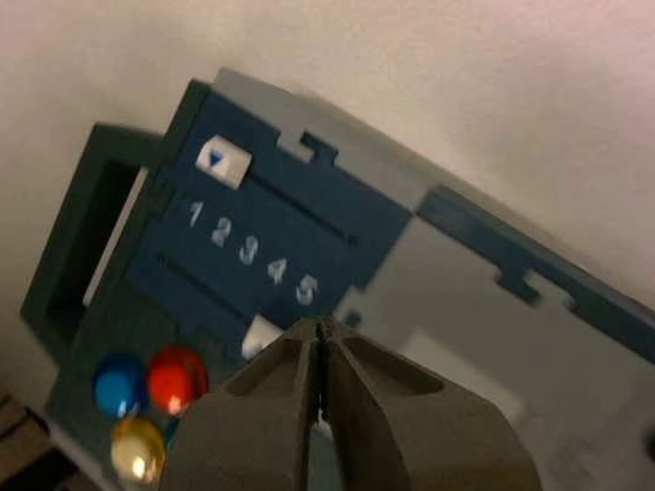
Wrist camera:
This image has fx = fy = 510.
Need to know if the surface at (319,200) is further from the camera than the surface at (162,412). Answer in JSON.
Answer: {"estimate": false}
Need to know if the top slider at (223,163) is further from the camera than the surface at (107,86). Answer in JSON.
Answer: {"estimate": false}
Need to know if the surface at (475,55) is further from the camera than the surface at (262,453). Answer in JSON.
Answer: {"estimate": true}
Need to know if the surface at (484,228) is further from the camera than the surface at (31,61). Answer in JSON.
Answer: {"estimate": false}
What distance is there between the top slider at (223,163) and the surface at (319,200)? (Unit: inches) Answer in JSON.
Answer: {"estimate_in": 1.8}
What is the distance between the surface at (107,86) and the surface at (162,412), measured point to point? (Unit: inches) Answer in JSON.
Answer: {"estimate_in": 8.4}
